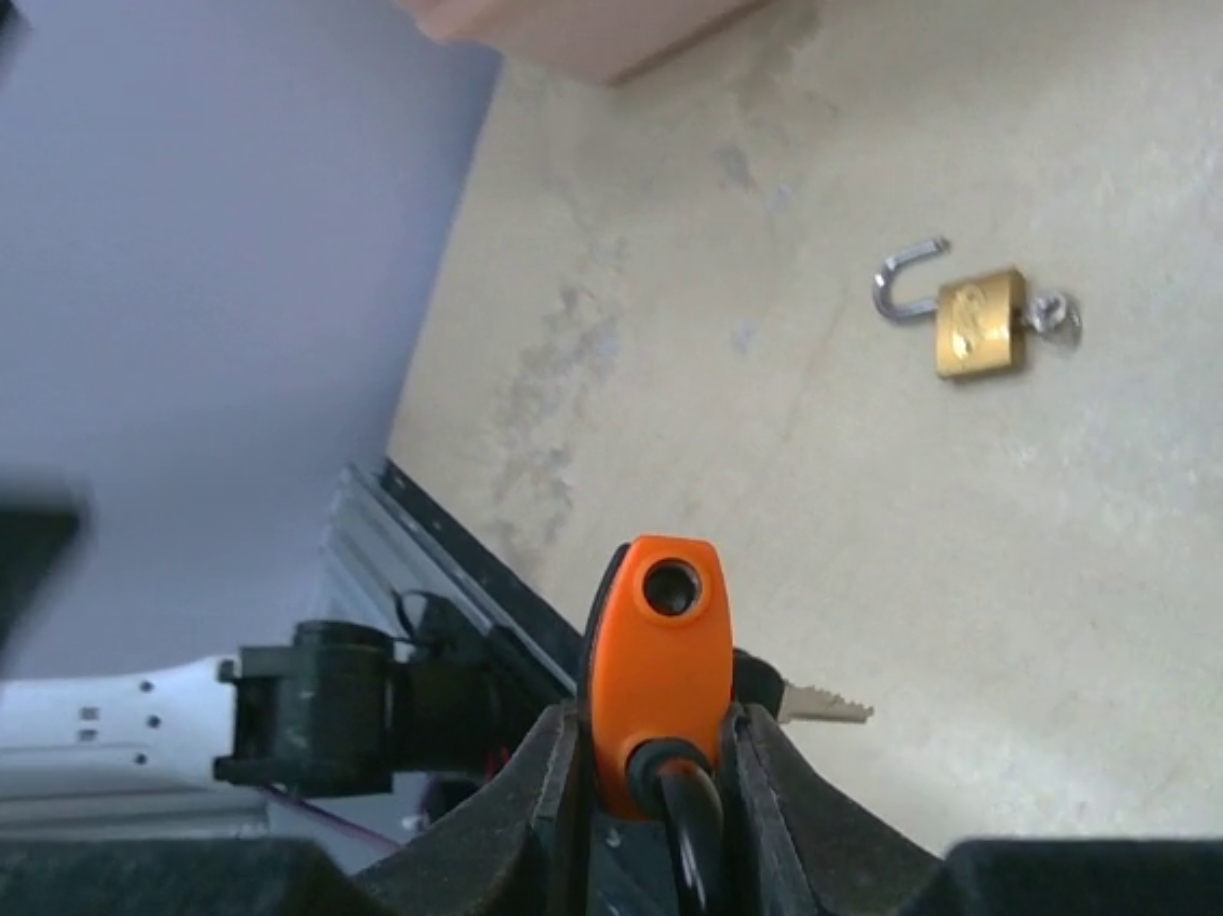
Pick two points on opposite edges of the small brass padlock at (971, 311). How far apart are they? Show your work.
Physical size ≈ 4.1 cm
Opposite edges: (940, 375), (991, 273)
Apparent size = √((991 - 940)² + (375 - 273)²) = 114 px
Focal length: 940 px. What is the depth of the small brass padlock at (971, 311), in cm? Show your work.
Distance from the camera = focal length × physical size / apparent size = 940 × 4.1 / 114 = 33.8 cm
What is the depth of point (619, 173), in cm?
54.5
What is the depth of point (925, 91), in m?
0.39
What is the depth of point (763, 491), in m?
0.43
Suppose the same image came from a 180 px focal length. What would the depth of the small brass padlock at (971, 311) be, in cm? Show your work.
Distance from the camera = focal length × physical size / apparent size = 180 × 4.1 / 114 = 6.5 cm
